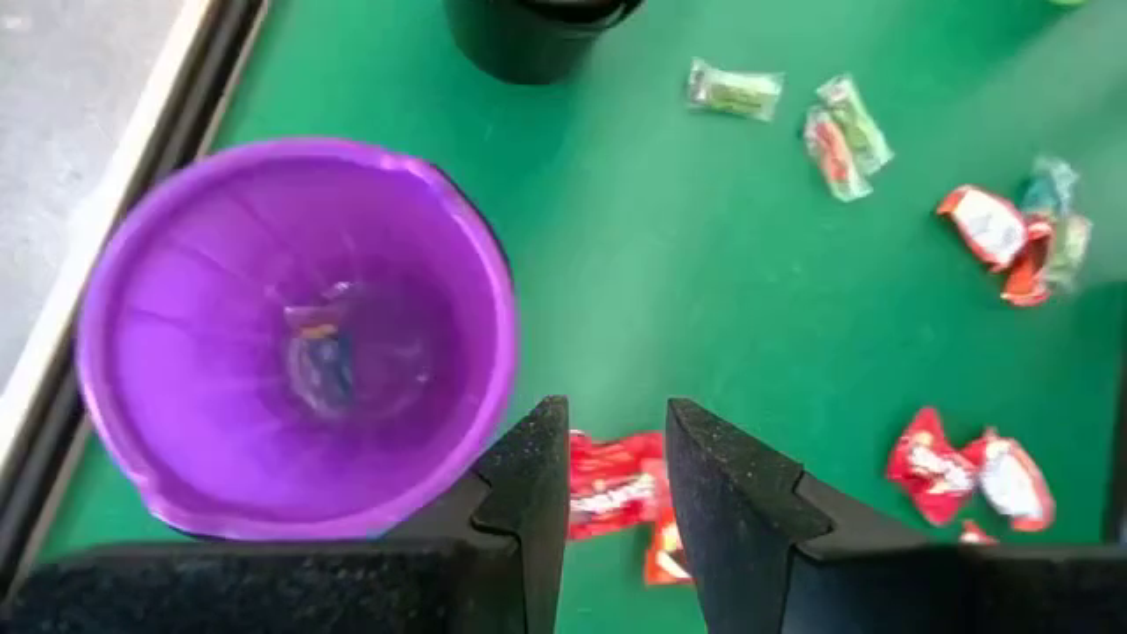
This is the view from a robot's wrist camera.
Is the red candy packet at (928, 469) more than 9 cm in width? No
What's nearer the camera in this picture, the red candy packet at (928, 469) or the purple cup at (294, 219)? The purple cup
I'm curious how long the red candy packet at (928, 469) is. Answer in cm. Roughly 6.8 cm
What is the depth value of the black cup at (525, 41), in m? Roughly 0.337 m
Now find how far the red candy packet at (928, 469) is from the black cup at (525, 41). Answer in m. Roughly 0.399 m
